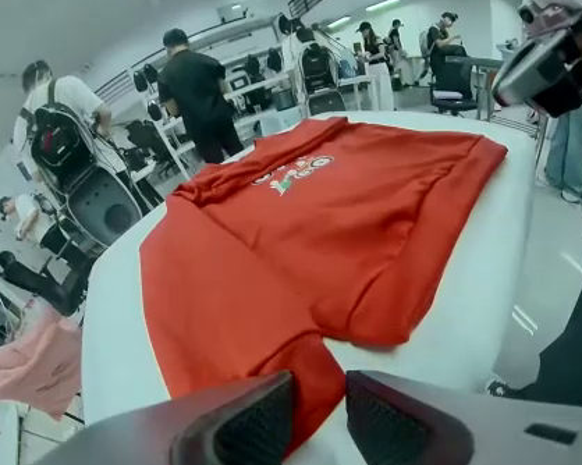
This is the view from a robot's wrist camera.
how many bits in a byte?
Eight
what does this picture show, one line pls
A wrist or gripper camera view of a red top spread on a white table in a busy room with people working in the background.
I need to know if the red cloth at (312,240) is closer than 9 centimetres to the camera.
no
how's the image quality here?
Bright, wide-angle distortion, a bit soft
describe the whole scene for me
A red long-sleeved top with a small printed graphic is laid out on a white table, with dark gripper fingers at the bottom edge of the view. Behind it is a bright indoor workspace with several people, some wearing backpacks, plus racks and equipment. A pale pink garment is visible off to the left.
